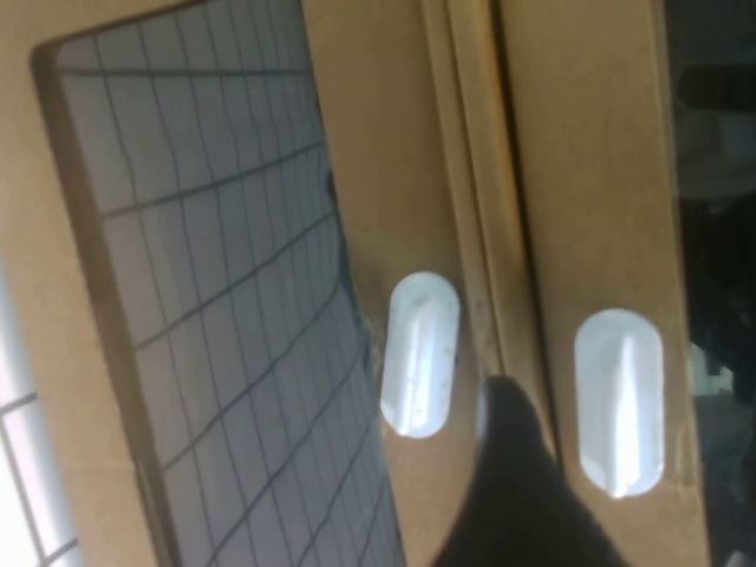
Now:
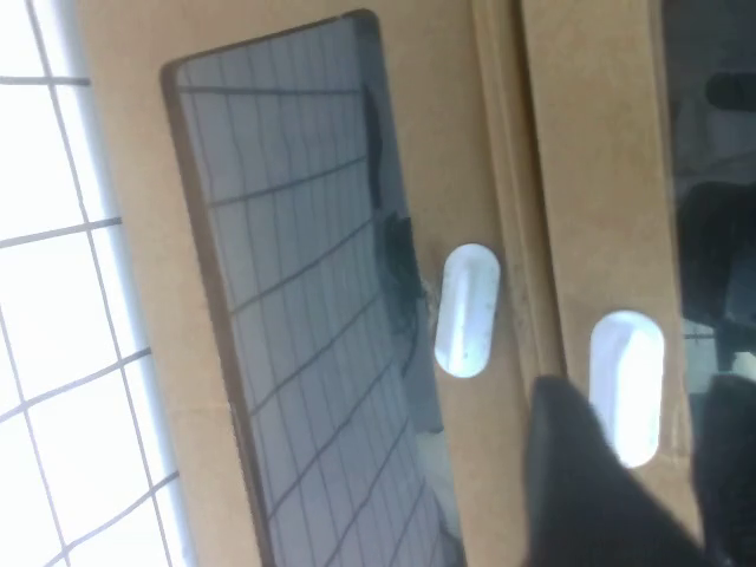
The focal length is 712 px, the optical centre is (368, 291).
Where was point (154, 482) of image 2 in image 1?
[46, 553]
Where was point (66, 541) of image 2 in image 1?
out of view
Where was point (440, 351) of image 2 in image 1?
[386, 404]
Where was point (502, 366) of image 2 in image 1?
[464, 425]
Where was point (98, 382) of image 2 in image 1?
out of view
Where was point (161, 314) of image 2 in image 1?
[45, 354]
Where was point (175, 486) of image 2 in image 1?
[76, 553]
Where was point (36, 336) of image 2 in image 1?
out of view
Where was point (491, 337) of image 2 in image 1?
[451, 388]
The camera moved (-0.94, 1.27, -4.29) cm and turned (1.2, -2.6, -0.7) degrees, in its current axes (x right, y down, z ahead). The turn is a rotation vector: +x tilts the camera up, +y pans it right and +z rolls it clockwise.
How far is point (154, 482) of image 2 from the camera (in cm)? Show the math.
In image 1: (46, 553)
Lens distortion: small
Corrected for the turn = (46, 553) rotated by (-1.2, 2.6, 0.7) degrees = (79, 561)
Disparity in y = 561 - 482 = 79 px
Pixels from centre = 561 - 291 = 270 px
Depth = (focal length * move down - pixels from centre * move ahead) / disparity = (712 * 1.27 - 270 * (-4.29)) / 79 = (904.24 - (-1158.3)) / 79 = 2062.54 / 79 = 26.1 cm
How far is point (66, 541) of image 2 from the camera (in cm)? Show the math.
In image 1: out of view, so can't triangulate
Estimated depth ~ 23.0 cm
